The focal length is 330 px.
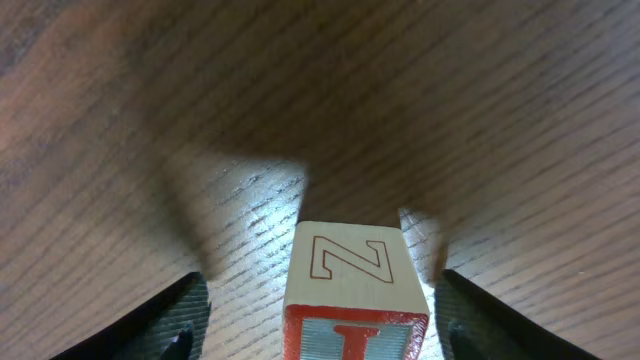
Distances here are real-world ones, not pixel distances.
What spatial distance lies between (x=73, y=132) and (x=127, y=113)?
0.02 metres

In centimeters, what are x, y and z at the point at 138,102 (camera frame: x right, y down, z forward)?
(-4.5, -1.9, 8.1)

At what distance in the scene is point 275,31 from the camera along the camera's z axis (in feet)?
0.24

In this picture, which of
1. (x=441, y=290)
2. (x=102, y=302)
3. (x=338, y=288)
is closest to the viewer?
(x=338, y=288)

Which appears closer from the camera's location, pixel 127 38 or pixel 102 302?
pixel 127 38

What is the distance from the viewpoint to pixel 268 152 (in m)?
0.09

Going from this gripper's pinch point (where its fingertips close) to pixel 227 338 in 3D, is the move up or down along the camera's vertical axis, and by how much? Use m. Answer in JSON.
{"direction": "down", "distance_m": 0.022}

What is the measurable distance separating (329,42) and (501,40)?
3.8cm

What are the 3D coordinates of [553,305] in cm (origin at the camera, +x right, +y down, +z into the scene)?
(7.5, 4.1, 10.2)

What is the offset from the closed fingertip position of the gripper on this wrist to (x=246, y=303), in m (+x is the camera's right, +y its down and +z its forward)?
(-0.023, 0.007, 0.013)

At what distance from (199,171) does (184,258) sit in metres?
0.03

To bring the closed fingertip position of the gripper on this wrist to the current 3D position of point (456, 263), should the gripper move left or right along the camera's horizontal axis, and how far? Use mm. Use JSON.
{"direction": "right", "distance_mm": 42}

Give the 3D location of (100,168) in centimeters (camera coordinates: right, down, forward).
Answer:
(-6.0, -0.3, 8.9)

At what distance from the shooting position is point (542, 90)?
0.248 ft

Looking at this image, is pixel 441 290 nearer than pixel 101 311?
Yes

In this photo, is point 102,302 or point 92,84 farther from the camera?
point 102,302

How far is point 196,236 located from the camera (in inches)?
3.81

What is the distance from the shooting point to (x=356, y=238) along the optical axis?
0.08 m

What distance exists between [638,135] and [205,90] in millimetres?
107

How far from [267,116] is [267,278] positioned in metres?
0.05

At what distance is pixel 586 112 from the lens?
7.7 centimetres

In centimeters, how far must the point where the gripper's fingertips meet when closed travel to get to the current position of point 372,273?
2.8

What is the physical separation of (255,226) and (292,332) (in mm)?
35

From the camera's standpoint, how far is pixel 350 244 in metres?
0.08

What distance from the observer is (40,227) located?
9.8 cm

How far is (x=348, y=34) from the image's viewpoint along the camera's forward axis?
0.237ft

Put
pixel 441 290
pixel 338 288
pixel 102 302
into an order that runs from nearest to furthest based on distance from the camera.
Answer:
pixel 338 288 < pixel 441 290 < pixel 102 302
